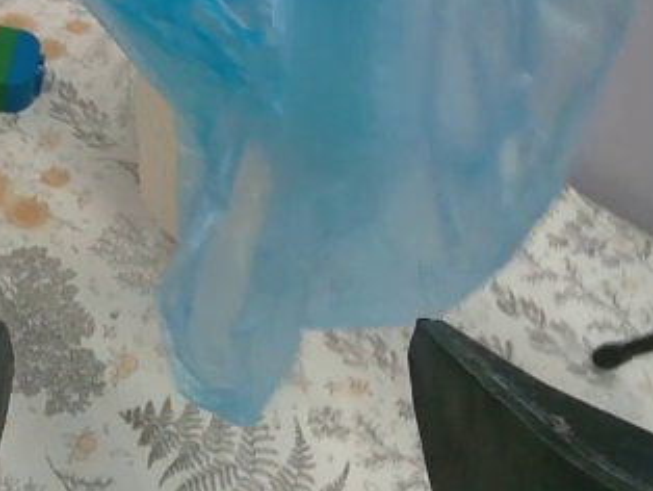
Depth to pixel (7, 102), please. [inches] Answer in JSON.

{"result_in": 24.0}

Which has the lower depth value, pixel (44, 329) or pixel (641, 61)? Answer in JSON.

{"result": "pixel (44, 329)"}

What distance is pixel (113, 223) from the camera at? [inches] Answer in JSON.

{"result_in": 22.8}

What distance separates pixel (506, 342) from the camera? [inches] Answer in JSON.

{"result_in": 23.7}

checking depth order, pixel (23, 148) or pixel (577, 464) nearer the camera? Answer in JSON.

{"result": "pixel (577, 464)"}

